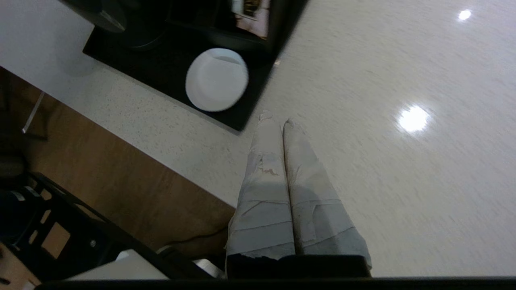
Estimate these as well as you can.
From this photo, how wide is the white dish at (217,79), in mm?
approximately 102 mm
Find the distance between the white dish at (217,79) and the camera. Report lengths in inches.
approximately 16.3 in
